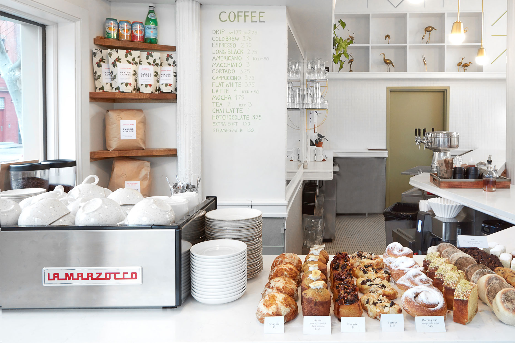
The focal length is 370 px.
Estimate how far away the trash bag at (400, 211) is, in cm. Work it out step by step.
Opposite edges: (383, 211), (418, 210)
True size ~ 31.7 cm
Size in the image = sqrt((418 - 383)**2 + (211 - 210)**2) = 35 px
Depth = focal length * true size / size in the image = 370 * 31.7 / 35 = 335.1 cm
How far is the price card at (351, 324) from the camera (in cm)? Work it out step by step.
Opposite edges: (340, 324), (365, 324)
True size ~ 6.2 cm
Size in the image = 365 - 340 = 25 px
Depth = focal length * true size / size in the image = 370 * 6.2 / 25 = 91.8 cm
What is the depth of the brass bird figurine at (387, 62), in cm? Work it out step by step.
Opposite edges: (381, 52), (389, 71)
True size ~ 34.6 cm
Size in the image = sqrt((389 - 381)**2 + (71 - 52)**2) = 21 px
Depth = focal length * true size / size in the image = 370 * 34.6 / 21 = 609.6 cm
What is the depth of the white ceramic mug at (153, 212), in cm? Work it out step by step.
Opposite edges: (126, 218), (175, 216)
True size ~ 14.0 cm
Size in the image = sqrt((175 - 126)**2 + (218 - 216)**2) = 49 px
Depth = focal length * true size / size in the image = 370 * 14.0 / 49 = 105.7 cm
